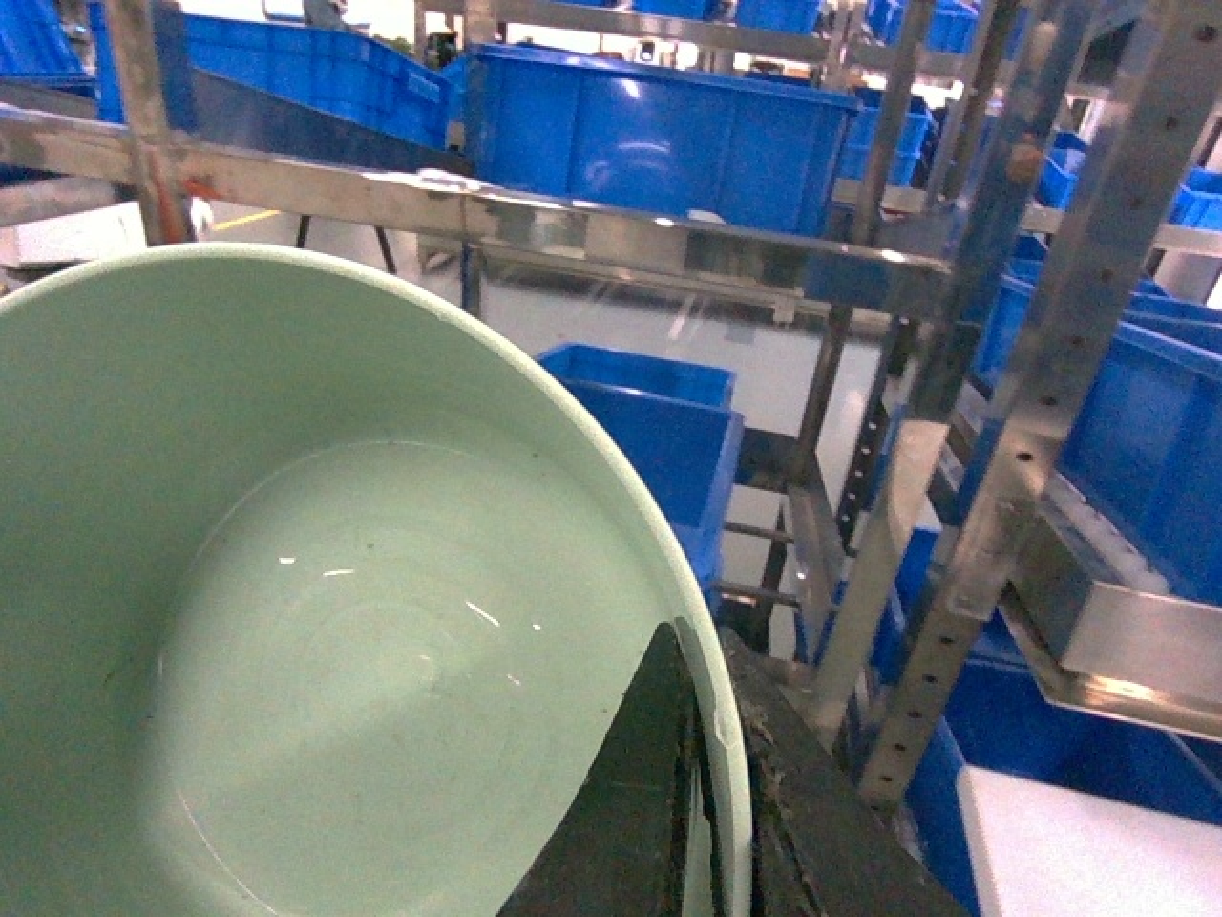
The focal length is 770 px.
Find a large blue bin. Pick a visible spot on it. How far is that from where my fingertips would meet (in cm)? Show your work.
Where the fingertips would meet: pixel (696, 651), depth ≈ 10.1 cm
Large blue bin: pixel (566, 125), depth ≈ 94.2 cm
Ahead = object depth − fingertip depth = 94.2 − 10.1 = 84.1 cm
Right of the fingertips ≈ -8.5 cm
Down from the fingertips ≈ -45.8 cm
Distance = √(ahead² + right² + down²) = √(84.1² + (-8.5)² + (-45.8)²) = 96.1 cm
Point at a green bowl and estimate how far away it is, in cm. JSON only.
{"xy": [340, 583], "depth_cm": 12.1}
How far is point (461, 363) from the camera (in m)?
0.086
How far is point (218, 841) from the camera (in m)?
0.118
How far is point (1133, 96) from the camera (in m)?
0.507
